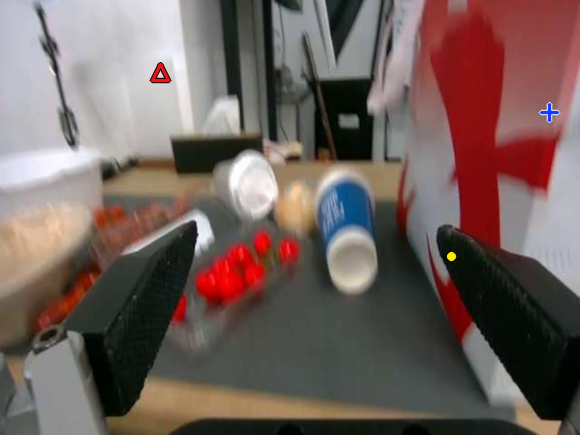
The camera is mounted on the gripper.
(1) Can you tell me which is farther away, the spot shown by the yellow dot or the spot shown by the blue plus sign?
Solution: the spot shown by the blue plus sign
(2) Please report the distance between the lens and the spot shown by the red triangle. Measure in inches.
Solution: 31.5 in
